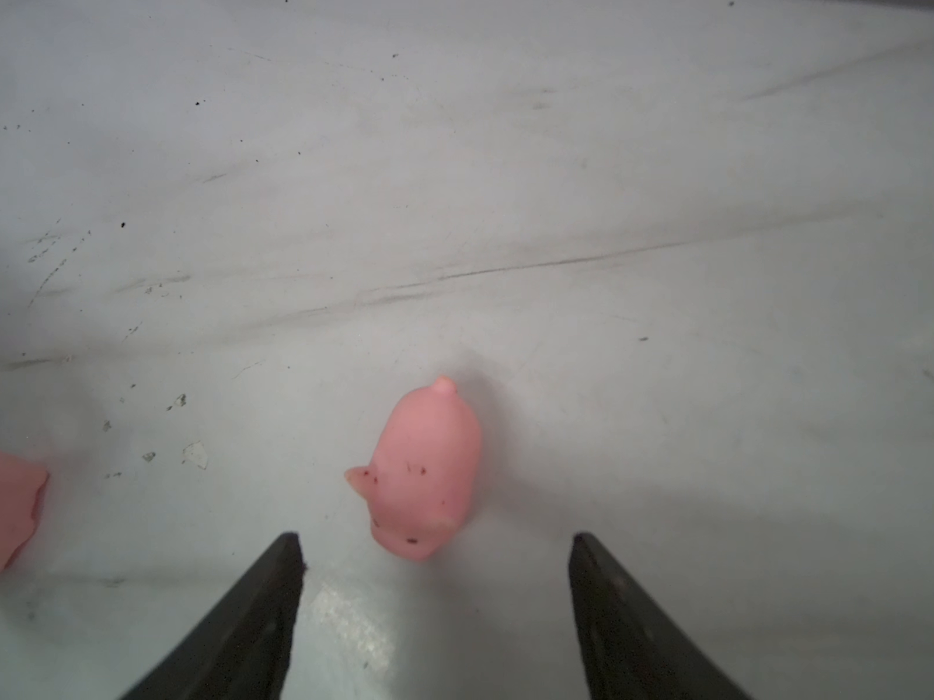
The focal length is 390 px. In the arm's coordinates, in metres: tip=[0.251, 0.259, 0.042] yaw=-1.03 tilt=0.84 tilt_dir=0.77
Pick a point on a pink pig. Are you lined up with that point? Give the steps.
Pink pig: pixel (413, 485)
Where the gripper would land, going straight down: (459, 543)
Offset right in the picture ≈ -0.007 m
Offset up in the picture ≈ 0.016 m
Picture right, in the arm's axes = (cos(yaw), sin(yaw)) = (cos(-1.03), sin(-1.03)) = (0.515, -0.857)
Picture up, in the arm's axes = (-sin(yaw), cos(yaw)) = (0.857, 0.515)
Move = offset right × picture right + offset up × picture up = -0.007 × (0.515, -0.857) + 0.016 × (0.857, 0.515) = (0.010, 0.014) m
New position = tip + move = (0.251, 0.259) + (0.010, 0.014) = (0.261, 0.273) m
Length of the move = √(0.010² + 0.014²) = 0.017 m
Lined up (within 0.02 m)? 0.017 < 0.02, so yes
